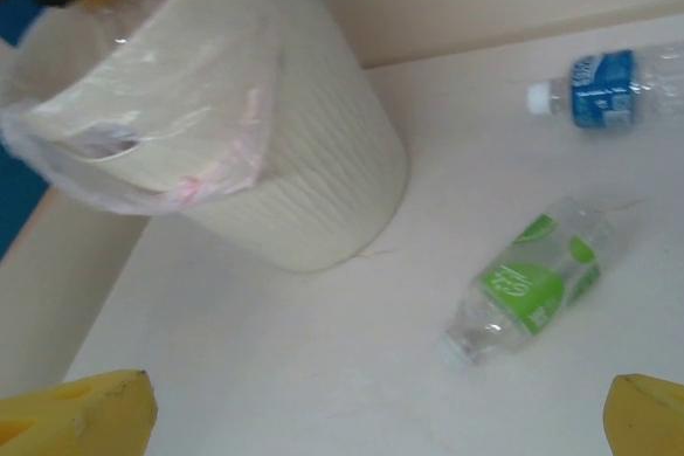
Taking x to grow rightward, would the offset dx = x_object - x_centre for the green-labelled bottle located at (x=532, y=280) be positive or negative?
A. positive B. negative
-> A
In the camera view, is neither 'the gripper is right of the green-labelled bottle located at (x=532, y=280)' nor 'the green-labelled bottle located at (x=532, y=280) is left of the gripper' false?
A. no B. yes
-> A
